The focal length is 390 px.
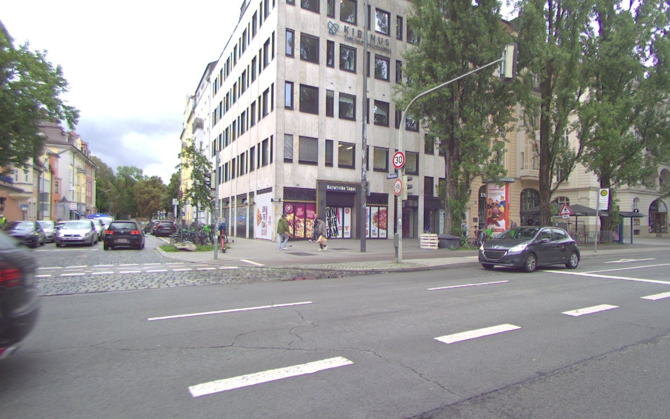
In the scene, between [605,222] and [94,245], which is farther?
[605,222]

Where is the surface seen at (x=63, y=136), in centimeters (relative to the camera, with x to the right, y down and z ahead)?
(-5174, -1345, 7284)

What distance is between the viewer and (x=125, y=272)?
10.2 metres

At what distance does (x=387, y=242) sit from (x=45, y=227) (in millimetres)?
20731

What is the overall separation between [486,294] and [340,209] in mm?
20156

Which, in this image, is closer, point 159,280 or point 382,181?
point 159,280

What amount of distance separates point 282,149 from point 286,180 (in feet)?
6.25

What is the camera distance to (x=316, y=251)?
1721cm

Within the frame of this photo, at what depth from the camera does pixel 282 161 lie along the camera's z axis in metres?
25.1

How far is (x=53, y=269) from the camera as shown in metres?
3.14

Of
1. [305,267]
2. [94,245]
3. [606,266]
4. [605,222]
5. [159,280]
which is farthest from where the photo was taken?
[605,222]

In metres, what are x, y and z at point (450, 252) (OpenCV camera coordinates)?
(5.20, 1.89, 17.85)

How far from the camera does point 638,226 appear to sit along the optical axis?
4941 centimetres

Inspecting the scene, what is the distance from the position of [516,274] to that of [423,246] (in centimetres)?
923

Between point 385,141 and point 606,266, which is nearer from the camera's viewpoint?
point 606,266

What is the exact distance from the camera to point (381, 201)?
29527mm

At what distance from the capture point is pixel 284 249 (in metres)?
18.3

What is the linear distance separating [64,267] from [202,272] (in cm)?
762

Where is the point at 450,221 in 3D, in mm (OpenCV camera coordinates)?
(6464, 616, 22112)

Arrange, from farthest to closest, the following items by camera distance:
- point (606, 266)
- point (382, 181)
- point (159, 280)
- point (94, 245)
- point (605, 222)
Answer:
point (605, 222) → point (382, 181) → point (606, 266) → point (159, 280) → point (94, 245)

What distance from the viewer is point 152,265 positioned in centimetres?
1130

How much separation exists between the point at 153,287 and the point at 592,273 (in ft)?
39.9

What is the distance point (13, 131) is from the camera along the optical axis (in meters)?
17.1
